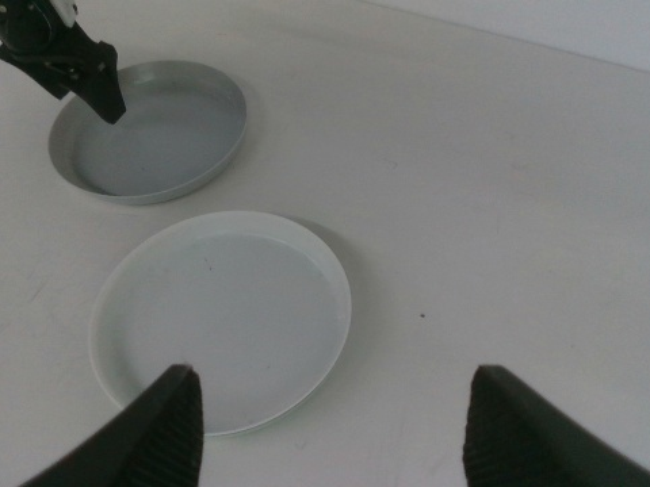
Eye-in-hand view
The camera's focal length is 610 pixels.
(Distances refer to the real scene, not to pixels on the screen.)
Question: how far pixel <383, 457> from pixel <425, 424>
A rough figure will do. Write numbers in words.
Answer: three centimetres

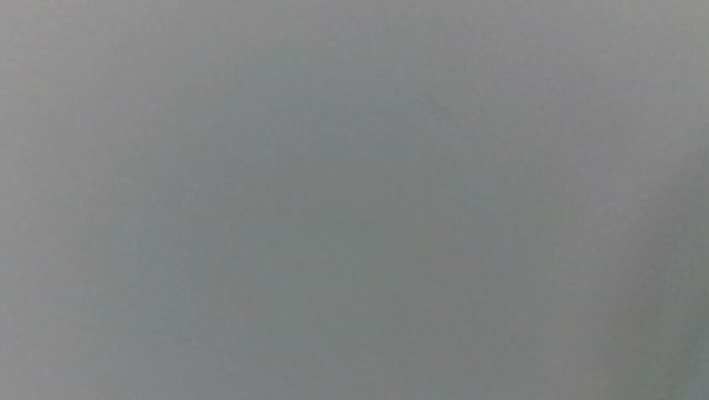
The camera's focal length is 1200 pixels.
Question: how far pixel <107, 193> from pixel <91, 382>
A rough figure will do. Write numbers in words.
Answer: four centimetres

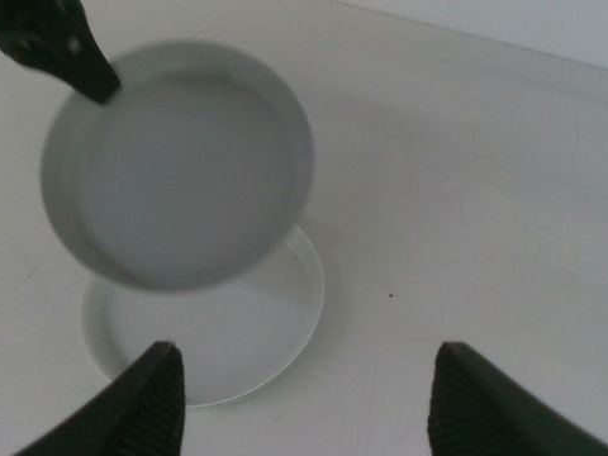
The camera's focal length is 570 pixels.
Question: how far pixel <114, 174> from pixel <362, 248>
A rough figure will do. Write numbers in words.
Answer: twenty centimetres

